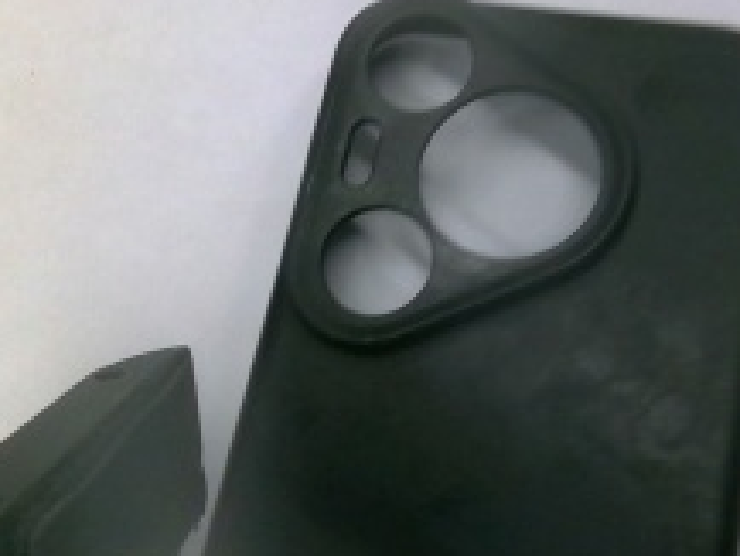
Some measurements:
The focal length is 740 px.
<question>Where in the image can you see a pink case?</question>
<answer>No pink case in view.</answer>
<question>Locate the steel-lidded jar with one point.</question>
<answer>Not in this picture.</answer>
<question>Where in the image can you see the black phone case?</question>
<answer>(509,417)</answer>
<question>How far from the camera would you say the point at (356,387) is?</question>
<answer>11.4 cm.</answer>
